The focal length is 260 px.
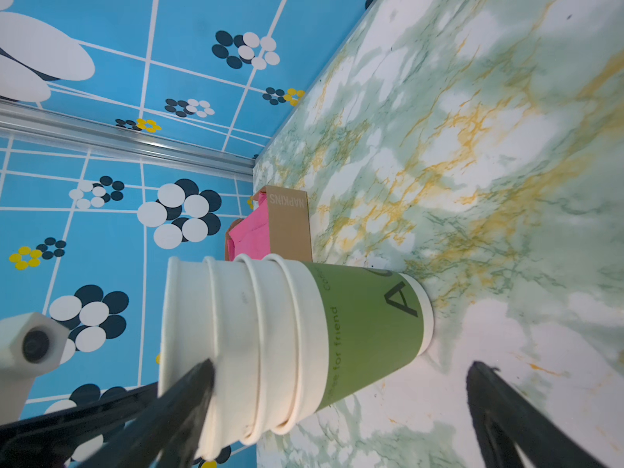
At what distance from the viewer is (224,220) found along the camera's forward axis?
1.958ft

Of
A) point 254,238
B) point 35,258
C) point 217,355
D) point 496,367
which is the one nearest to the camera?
point 217,355

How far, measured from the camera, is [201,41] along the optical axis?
35.9cm

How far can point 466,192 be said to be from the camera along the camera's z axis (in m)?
0.169

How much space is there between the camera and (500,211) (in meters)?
0.151

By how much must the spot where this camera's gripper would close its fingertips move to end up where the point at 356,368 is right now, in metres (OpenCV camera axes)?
(0.014, 0.013, 0.032)

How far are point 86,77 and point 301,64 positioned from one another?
1.047 ft

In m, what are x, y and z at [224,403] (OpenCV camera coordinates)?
(-0.030, 0.056, 0.096)

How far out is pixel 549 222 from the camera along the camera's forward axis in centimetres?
13.0

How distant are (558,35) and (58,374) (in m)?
0.665

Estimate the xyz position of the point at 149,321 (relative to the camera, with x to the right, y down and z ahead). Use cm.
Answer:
(-28.9, 14.6, 49.6)

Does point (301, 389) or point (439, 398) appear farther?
point (439, 398)

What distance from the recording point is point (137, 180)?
0.529 metres

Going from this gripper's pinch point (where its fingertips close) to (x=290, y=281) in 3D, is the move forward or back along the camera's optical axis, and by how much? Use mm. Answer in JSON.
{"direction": "forward", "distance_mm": 21}

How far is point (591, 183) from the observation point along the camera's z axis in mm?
116

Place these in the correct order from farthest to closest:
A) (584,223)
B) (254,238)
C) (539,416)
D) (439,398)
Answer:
(254,238) → (439,398) → (584,223) → (539,416)

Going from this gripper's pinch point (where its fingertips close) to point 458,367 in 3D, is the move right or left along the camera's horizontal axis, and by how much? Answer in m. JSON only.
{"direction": "right", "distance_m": 0.089}

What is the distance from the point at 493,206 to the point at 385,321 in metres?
0.095

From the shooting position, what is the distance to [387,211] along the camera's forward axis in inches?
9.01

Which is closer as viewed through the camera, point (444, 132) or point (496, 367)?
point (496, 367)

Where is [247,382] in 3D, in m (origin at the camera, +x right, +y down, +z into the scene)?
(-0.023, 0.050, 0.099)

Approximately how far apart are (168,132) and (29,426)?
501 millimetres

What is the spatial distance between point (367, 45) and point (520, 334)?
0.279 m

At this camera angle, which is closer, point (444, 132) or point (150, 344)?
point (444, 132)

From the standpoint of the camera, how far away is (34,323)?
187mm

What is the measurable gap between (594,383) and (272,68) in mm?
456

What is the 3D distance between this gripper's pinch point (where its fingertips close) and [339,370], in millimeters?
26
